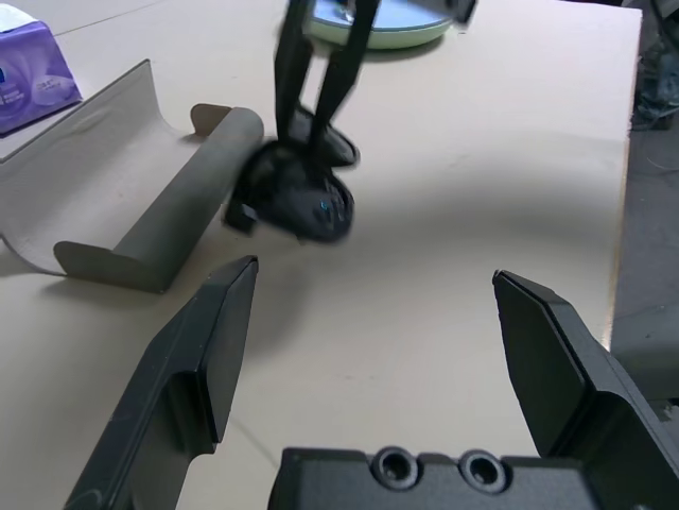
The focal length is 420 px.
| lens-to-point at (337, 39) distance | 0.457 meters |
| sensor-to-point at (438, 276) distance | 0.237 meters |
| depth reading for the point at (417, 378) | 0.194 meters |
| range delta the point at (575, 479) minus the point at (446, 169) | -0.250 meters |
